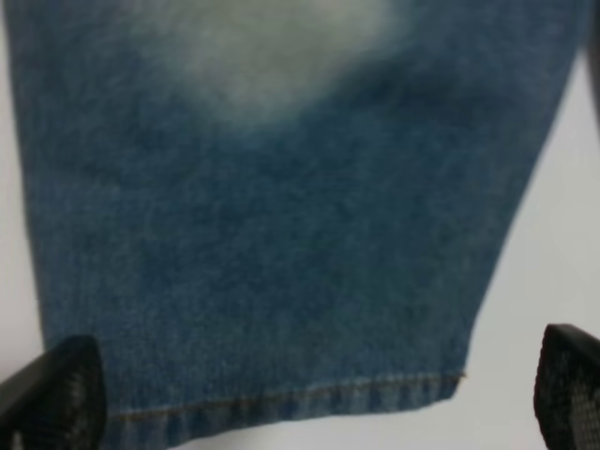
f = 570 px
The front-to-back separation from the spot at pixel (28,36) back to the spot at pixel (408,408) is 10.8 centimeters.
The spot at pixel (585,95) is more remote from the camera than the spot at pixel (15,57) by 10.8 centimeters.
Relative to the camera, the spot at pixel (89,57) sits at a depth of 16.7 centimeters.
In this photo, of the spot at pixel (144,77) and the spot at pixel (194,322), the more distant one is the spot at pixel (194,322).
